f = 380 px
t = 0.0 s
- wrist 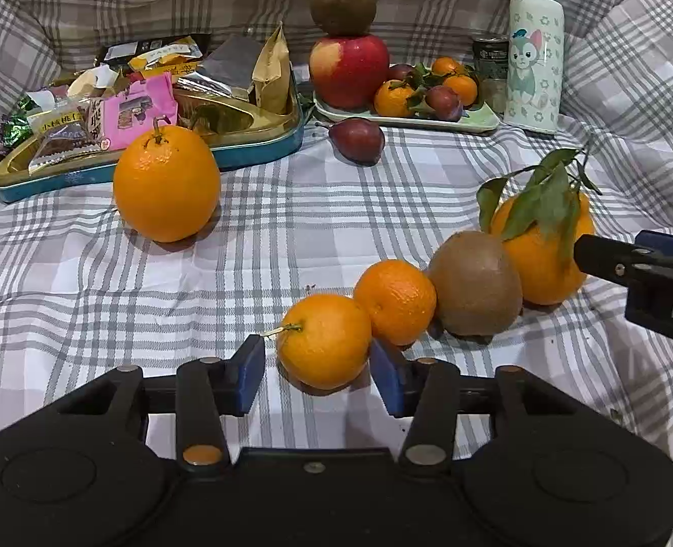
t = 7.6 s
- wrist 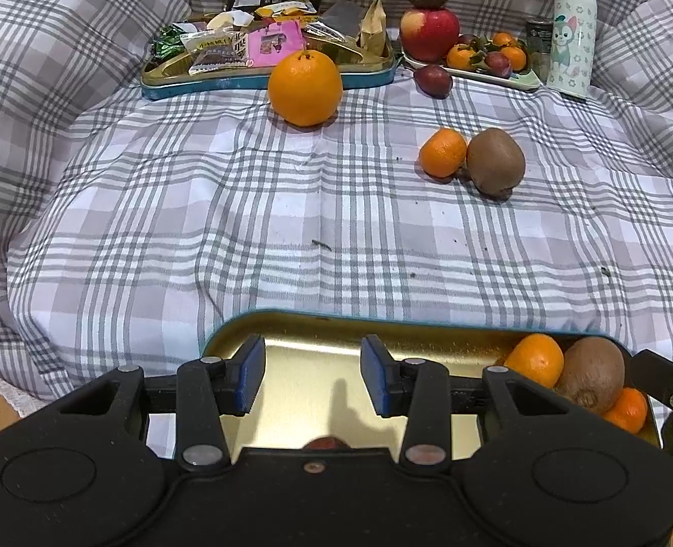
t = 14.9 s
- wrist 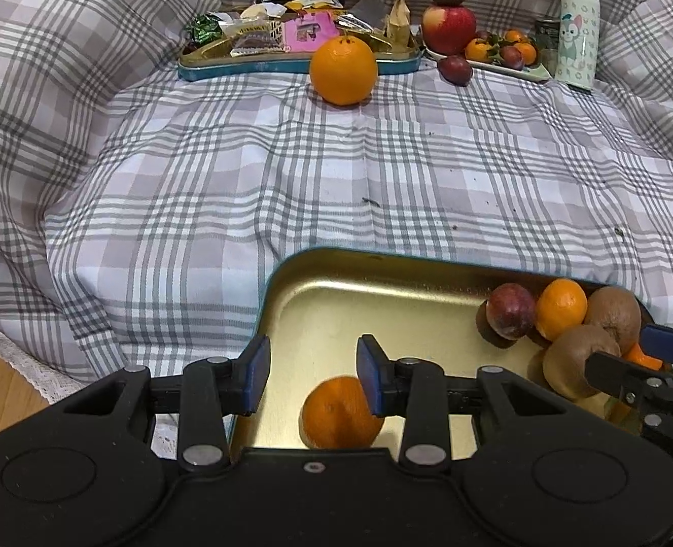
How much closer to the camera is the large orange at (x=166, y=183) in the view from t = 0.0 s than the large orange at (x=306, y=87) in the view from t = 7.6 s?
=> 10.7 cm
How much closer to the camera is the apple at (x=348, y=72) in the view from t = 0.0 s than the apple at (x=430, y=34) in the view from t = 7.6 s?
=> 7.8 cm
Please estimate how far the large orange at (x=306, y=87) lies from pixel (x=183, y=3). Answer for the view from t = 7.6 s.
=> Approximately 33.6 cm
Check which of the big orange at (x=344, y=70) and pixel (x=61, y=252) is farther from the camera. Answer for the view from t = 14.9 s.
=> The big orange at (x=344, y=70)
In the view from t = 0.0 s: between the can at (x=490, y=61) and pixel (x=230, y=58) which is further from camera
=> The can at (x=490, y=61)
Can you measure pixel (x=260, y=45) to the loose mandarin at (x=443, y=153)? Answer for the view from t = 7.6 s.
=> Approximately 24.1 cm
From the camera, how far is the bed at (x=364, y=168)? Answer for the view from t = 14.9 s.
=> Approximately 30.4 cm
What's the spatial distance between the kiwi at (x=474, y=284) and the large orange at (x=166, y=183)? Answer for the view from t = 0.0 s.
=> Approximately 17.0 cm
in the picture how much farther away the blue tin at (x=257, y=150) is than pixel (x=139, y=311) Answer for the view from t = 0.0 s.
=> Approximately 6.8 cm
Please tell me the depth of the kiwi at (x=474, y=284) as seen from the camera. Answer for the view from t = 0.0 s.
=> Approximately 17.3 cm
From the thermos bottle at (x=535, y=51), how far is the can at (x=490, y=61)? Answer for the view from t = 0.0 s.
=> Approximately 7.0 cm
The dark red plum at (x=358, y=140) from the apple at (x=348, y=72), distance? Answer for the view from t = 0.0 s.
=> Approximately 7.7 cm
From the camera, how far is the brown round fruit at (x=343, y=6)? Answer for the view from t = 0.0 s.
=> Approximately 25.9 cm
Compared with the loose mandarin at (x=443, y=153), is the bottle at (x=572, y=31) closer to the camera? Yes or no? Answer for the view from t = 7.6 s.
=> No
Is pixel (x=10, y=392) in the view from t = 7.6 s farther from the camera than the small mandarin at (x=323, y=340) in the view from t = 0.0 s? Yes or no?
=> Yes
